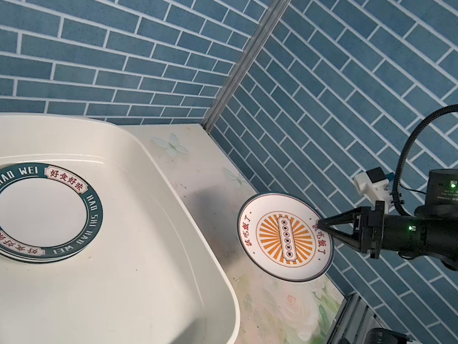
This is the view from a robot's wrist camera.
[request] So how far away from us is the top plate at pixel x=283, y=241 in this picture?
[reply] About 49.0 centimetres from the camera.
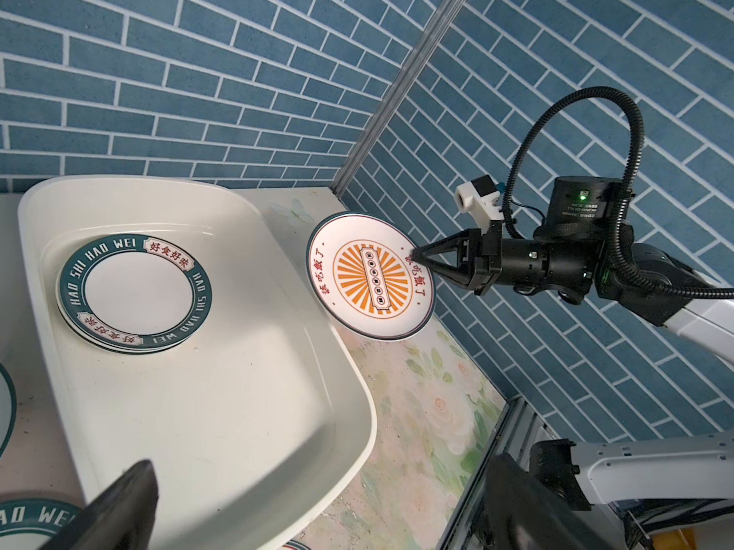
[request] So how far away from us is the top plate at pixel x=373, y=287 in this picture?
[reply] About 42.0 centimetres from the camera.
